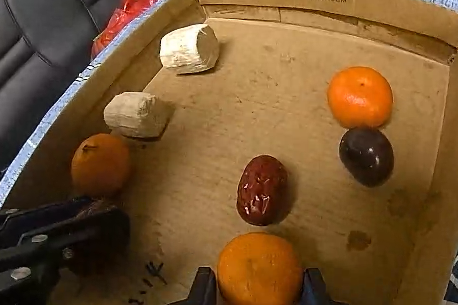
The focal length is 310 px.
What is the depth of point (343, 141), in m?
0.14
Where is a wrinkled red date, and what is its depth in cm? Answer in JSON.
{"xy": [264, 180], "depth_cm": 13.3}
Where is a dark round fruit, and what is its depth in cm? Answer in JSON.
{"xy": [366, 152], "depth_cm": 12.9}
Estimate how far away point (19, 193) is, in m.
0.15
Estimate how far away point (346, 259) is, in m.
0.13
